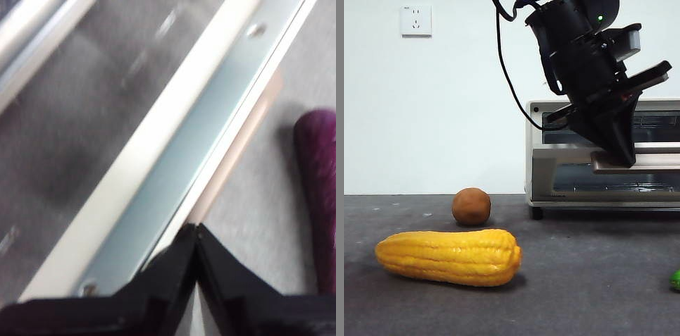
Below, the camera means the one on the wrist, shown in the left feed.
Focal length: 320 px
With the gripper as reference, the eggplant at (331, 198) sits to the right.
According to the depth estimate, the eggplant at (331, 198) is 22 centimeters from the camera.
